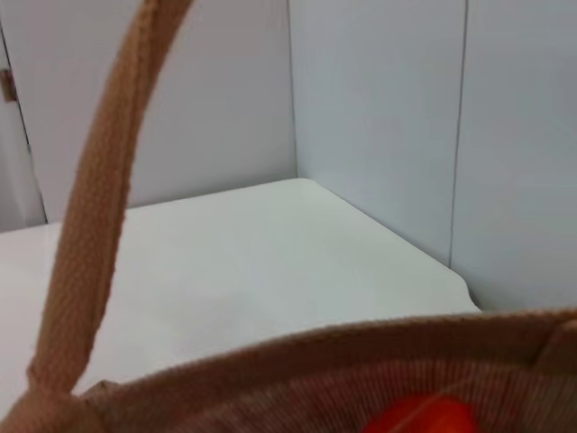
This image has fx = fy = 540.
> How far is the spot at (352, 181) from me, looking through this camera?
73.9 cm.
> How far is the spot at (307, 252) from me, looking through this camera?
63.4 cm.
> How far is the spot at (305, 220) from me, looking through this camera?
72.7 cm.
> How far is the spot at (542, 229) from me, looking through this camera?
44.5 cm.
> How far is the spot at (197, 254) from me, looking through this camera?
64.8 cm.
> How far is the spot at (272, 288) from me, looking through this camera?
56.1 cm.
